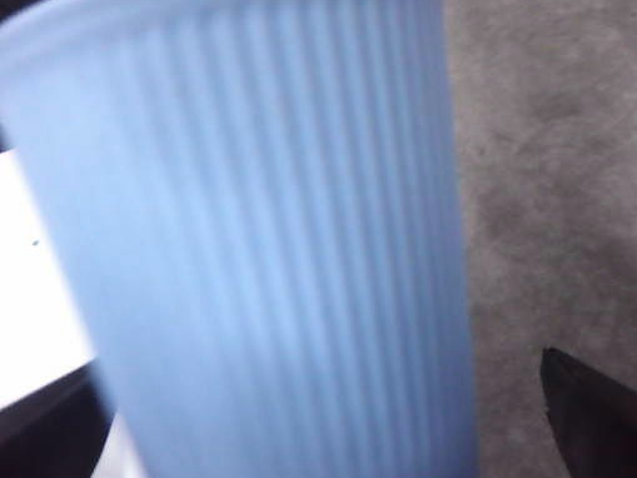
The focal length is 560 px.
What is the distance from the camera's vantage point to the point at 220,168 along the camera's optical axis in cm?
6.8

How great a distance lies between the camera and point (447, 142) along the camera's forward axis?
8.6cm

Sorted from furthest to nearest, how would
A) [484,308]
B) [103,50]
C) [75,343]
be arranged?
[75,343] > [484,308] > [103,50]

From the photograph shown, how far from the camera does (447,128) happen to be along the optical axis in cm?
8.6

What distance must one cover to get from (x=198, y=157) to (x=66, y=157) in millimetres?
17

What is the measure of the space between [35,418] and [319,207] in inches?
2.35

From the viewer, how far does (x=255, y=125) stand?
0.219ft

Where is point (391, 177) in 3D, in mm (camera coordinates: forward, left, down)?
(75, -10, -8)

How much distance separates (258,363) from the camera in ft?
0.24

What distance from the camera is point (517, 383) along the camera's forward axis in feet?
0.75

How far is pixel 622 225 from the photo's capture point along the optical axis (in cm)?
24.8

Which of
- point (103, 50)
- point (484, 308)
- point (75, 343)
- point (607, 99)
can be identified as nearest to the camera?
point (103, 50)

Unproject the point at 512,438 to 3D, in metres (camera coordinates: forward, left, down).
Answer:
(0.218, -0.075, 0.077)

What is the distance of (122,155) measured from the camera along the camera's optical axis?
0.223 feet

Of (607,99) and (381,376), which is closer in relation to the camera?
(381,376)

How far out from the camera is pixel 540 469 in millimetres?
209

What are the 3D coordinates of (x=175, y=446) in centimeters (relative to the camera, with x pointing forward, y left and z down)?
(8.2, 2.0, 2.9)

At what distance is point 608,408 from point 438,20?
0.07 metres

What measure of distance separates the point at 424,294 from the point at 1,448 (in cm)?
6.5

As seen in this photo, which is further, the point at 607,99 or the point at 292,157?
the point at 607,99

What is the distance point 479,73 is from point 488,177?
7.8cm
